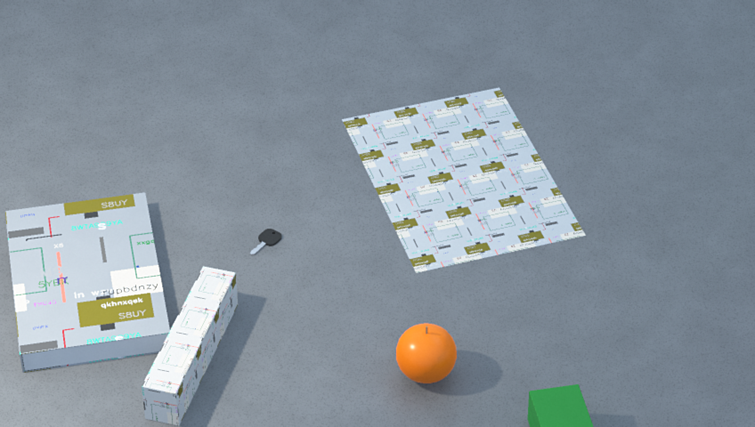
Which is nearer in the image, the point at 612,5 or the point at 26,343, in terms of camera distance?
the point at 26,343

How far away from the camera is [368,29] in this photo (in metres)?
2.787

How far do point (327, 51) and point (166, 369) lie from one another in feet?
2.139

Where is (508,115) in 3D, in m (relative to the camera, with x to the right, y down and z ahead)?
(0.165, -0.124, 2.649)

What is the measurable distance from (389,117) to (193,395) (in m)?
0.526

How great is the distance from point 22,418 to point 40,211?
306mm

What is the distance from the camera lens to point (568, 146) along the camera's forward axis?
260.3cm

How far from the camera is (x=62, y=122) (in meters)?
2.645

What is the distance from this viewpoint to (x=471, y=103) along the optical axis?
2.667 meters

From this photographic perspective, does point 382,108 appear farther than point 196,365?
Yes

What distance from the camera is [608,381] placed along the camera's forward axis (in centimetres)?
230.0

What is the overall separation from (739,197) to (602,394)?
377 millimetres

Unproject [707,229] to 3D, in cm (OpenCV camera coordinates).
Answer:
(38.9, 1.8, 248.6)

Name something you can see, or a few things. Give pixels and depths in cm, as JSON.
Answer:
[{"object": "box", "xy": [190, 346], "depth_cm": 227.2}]

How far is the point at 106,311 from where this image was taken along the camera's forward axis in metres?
2.345

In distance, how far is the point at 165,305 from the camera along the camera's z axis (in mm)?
2352

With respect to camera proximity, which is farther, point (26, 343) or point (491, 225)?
point (491, 225)

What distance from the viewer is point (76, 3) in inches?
111.69
